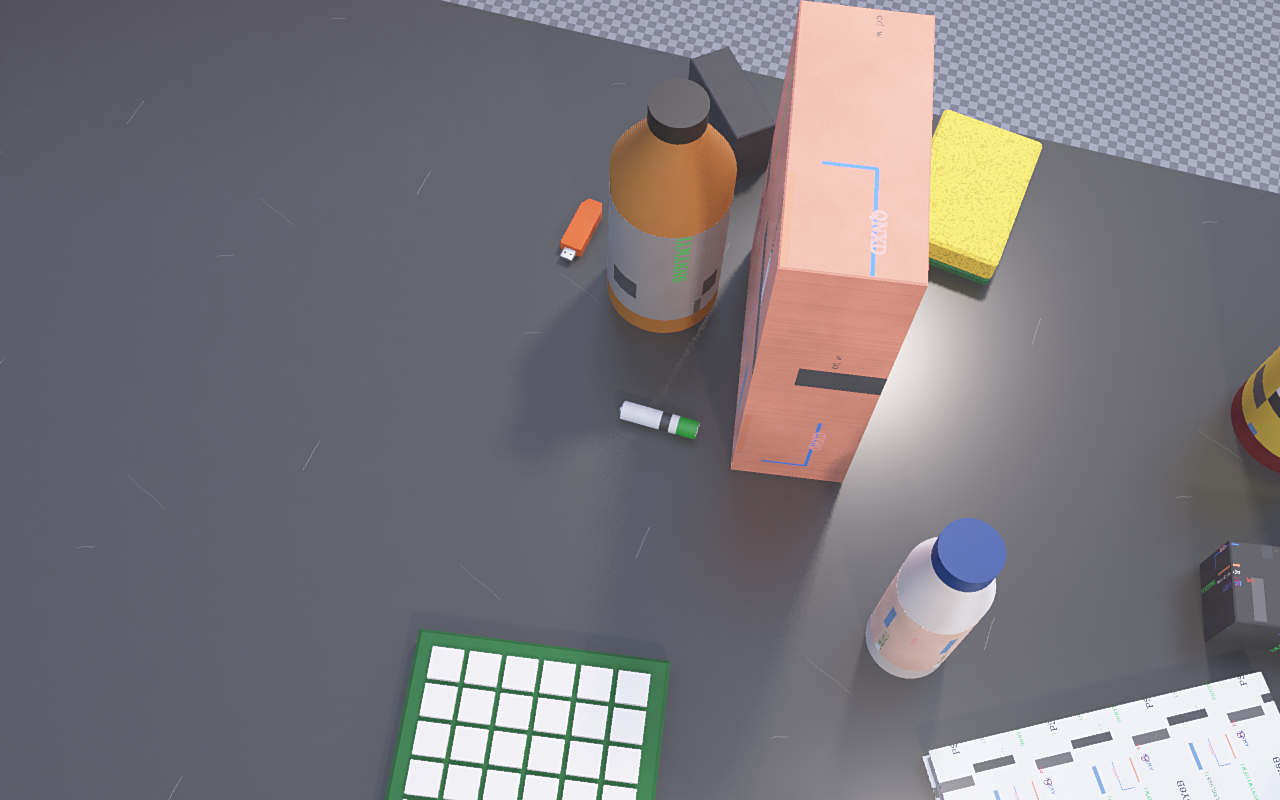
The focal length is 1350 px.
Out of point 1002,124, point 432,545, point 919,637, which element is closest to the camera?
point 919,637

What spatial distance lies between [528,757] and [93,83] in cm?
51.1

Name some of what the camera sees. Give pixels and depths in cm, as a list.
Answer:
- bottle (936, 598): 60.6 cm
- battery (659, 420): 75.0 cm

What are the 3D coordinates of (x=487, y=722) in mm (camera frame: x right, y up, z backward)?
(-75, -159, -667)

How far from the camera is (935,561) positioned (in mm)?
592

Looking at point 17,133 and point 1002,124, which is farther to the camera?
point 1002,124

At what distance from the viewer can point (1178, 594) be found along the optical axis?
0.725 meters

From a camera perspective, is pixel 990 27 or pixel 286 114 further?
pixel 990 27

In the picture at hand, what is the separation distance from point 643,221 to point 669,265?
39 millimetres

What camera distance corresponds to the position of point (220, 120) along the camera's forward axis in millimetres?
843

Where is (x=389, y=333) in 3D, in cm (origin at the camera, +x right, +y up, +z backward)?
(-14.5, 3.8, -78.0)

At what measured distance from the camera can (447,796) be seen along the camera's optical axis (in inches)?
25.62

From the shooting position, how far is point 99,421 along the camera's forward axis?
0.750 metres

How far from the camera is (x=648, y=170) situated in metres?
0.670

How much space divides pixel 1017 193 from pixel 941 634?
30.7 cm

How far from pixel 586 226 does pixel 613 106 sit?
0.321 ft

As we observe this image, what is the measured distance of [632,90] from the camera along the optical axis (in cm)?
86.3

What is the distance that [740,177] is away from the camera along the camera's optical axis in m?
0.834
